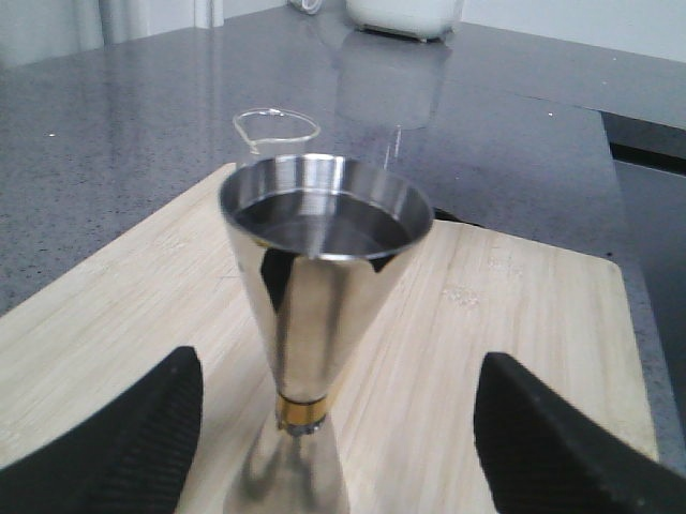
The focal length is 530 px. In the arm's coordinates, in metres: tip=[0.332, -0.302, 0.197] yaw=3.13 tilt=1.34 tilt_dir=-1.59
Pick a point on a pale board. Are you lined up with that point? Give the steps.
Pale board: at (479, 291)
Going straight down, the gripper lands at: (341, 385)
Gap right in the image: about 0.084 m
Gap up in the image: about 0.151 m
Image right, in the arm's axes = (cos(yaw), sin(yaw)) = (cos(3.13), sin(3.13)) = (-1.000, 0.012)
Image up, in the arm's axes = (-sin(yaw), cos(yaw)) = (-0.012, -1.000)
Move = gap right * image right + gap up * image up = 0.084 * (-1.000, 0.012) + 0.151 * (-0.012, -1.000) = (-0.086, -0.150) m
Target = tip + move = (0.332, -0.302) + (-0.086, -0.150) = (0.246, -0.452) m
Length of the move = sqrt((-0.086)^2 + (-0.150)^2) = 0.173 m
Lined up (within 0.02 m)? 0.173 >= 0.02, so no
